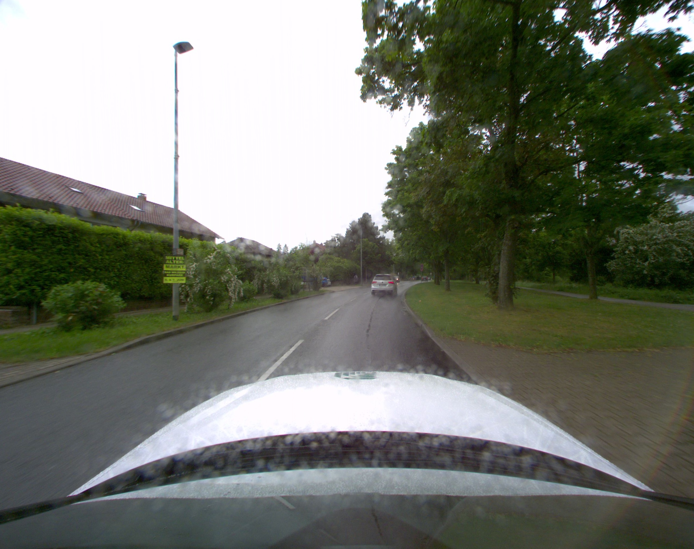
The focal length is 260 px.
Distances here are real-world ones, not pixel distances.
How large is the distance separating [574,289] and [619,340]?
80.3 feet

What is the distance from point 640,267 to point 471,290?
12.2 metres

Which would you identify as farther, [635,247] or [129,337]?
[635,247]

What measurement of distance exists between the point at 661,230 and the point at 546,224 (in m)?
19.9

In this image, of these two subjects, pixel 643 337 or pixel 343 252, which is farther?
pixel 343 252

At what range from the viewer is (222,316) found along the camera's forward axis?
29.1 feet

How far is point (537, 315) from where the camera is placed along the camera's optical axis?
26.2 feet

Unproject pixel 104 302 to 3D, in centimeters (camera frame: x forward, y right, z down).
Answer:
(726, -693, 81)

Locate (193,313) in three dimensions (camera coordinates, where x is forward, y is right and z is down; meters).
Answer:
(9.55, -5.81, 1.48)

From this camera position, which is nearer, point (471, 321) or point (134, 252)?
point (471, 321)

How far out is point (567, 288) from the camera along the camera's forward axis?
2651cm

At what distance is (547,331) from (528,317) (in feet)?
5.14

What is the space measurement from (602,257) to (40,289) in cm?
3666

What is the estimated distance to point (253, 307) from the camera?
1137cm

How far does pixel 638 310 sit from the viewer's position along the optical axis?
9559 mm

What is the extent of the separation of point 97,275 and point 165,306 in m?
3.30

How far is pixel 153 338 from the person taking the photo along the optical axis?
19.6 ft

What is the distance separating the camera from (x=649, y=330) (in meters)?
6.52

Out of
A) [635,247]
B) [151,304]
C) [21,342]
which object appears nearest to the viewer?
[21,342]

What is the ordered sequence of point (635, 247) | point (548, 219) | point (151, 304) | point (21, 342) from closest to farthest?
point (21, 342), point (548, 219), point (151, 304), point (635, 247)

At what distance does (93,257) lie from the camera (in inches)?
365

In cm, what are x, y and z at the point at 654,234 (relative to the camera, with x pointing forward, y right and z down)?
(1874, 2183, -271)

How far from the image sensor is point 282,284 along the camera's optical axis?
1603cm
